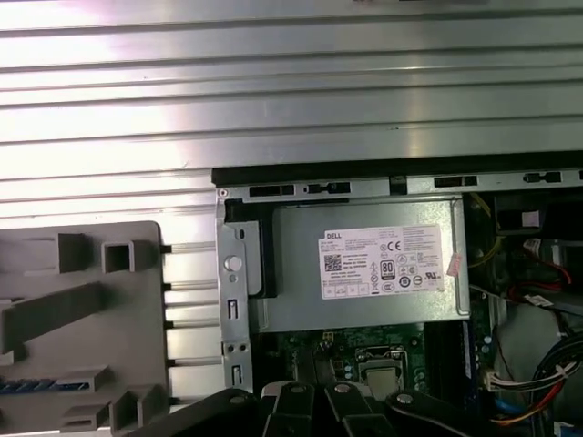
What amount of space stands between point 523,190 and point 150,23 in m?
0.39

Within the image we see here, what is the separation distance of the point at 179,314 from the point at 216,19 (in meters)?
0.32

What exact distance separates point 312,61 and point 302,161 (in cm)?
10.9

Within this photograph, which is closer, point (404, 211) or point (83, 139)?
point (404, 211)

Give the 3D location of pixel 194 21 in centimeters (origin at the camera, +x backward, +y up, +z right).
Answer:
(-38.5, 21.7, -10.3)

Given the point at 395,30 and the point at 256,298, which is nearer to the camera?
the point at 256,298

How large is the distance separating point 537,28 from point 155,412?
571 millimetres

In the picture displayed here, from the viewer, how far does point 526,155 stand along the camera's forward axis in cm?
22.1

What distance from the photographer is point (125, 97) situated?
382 mm

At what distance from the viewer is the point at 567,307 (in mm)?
281

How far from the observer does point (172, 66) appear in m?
0.38

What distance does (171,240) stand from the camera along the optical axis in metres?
0.38

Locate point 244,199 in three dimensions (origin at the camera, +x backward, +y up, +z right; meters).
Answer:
(-0.215, 0.014, -0.027)

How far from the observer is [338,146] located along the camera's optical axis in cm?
38.6

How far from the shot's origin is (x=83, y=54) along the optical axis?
38.2 cm

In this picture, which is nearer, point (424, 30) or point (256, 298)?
point (256, 298)

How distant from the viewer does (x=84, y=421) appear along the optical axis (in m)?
0.35
